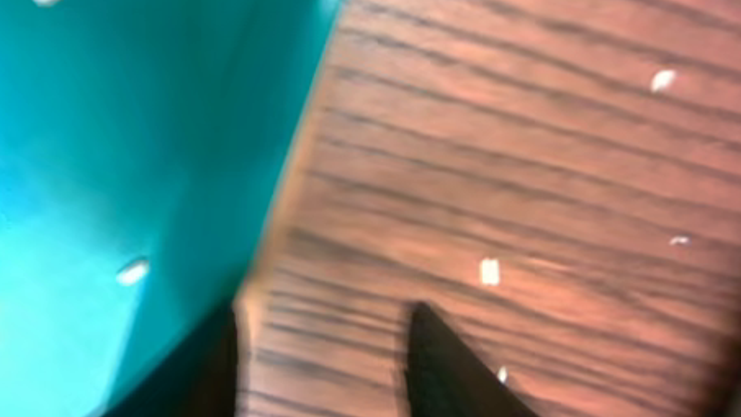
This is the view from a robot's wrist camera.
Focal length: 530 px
- Move the end effector until it points at the tray near 187,193 — how far in each direction, sideways and vertical?
- left 2.7 centimeters and up 1.6 centimeters
- Depth of the tray near 187,193 from the viewer?
- ~10.6 centimeters
